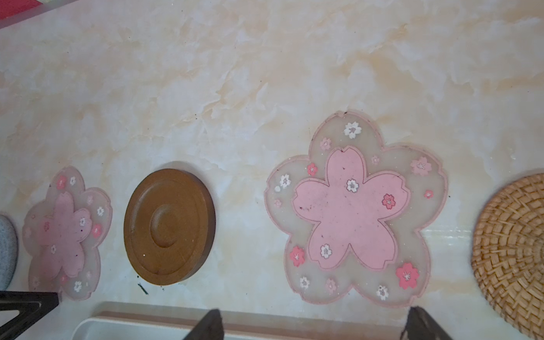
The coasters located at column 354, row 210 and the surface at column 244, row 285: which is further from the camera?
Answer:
the surface at column 244, row 285
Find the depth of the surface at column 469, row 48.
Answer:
7.3 inches
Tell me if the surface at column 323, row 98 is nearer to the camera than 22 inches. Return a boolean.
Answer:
true
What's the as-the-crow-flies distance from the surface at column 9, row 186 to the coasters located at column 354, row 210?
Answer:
19.1 inches
